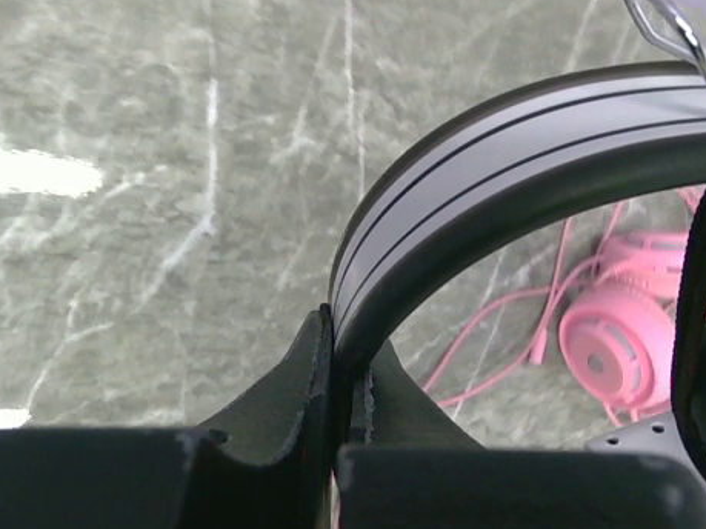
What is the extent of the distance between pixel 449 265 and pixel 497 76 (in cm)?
43.0

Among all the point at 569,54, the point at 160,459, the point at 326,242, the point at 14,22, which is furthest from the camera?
the point at 569,54

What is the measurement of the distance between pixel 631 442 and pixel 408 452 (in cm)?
18.5

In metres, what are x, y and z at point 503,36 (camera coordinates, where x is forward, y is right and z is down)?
(0.481, 0.123, -0.186)

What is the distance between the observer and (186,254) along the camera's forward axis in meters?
0.41

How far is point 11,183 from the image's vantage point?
1.206 ft

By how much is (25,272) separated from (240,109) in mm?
170

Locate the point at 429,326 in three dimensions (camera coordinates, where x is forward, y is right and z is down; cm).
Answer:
(48.2, 6.2, 5.0)

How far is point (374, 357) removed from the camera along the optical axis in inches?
4.49

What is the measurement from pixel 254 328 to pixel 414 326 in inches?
5.00

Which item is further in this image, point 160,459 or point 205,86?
point 205,86

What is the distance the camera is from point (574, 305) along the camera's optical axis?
49.4 centimetres

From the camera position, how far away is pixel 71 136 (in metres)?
0.38

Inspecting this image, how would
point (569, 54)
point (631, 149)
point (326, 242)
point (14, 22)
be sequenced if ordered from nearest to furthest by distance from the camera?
point (631, 149), point (14, 22), point (326, 242), point (569, 54)

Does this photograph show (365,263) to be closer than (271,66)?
Yes

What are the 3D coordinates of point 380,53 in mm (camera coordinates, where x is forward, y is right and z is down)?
(445, 21, -157)

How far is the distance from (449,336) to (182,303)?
0.694ft

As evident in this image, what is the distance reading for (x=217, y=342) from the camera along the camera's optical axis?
42.2 cm

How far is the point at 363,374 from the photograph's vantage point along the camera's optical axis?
0.352 feet

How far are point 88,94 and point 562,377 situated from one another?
0.44m

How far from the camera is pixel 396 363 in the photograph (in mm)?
115

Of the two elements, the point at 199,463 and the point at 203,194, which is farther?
the point at 203,194

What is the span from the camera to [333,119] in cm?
43.6
